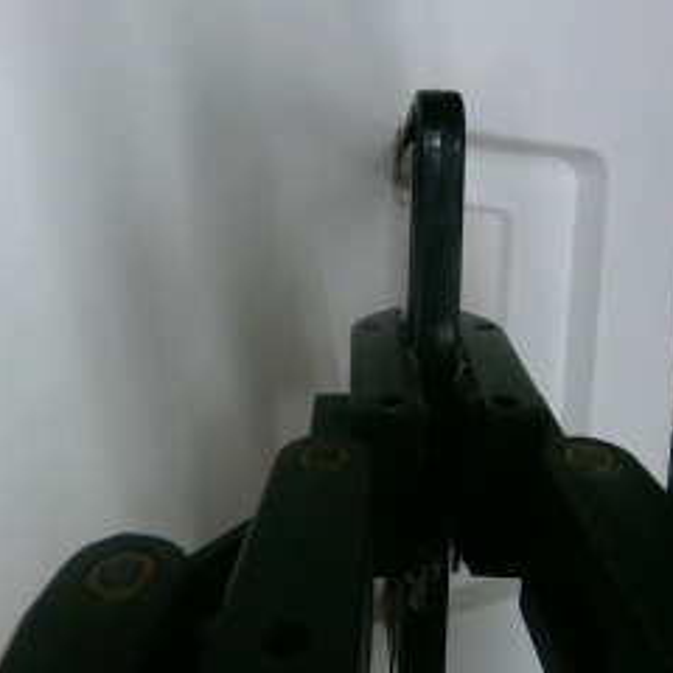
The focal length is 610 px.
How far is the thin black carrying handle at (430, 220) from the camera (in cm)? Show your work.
Real span ≈ 4.5 cm
Endpoints: (430, 91), (430, 396)
Span in the image = 396 - 91 = 305 px
Depth = focal length · real span / span in the image = 610 · 4.5 / 305 = 9.0 cm
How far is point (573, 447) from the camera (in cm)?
7.4
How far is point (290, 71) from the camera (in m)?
0.168
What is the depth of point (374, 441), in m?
0.078
